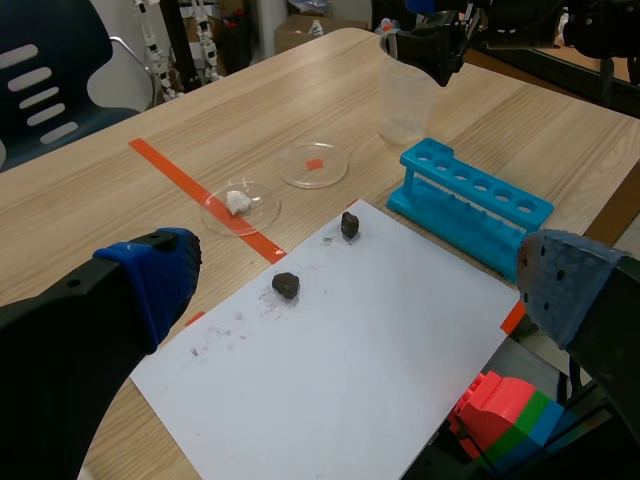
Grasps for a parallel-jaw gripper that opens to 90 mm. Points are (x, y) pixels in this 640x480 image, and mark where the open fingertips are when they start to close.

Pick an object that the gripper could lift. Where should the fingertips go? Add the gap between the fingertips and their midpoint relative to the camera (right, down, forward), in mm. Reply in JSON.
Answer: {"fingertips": [[331, 229], [367, 231]], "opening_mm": 39, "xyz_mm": [29, -18, 429]}

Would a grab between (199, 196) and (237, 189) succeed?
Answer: No

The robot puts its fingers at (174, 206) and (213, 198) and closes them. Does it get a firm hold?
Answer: No

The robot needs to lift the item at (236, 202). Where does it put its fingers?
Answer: [[219, 209], [258, 200]]

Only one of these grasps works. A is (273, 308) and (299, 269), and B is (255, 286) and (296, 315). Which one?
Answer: A

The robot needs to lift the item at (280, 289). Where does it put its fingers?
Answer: [[261, 291], [310, 284]]

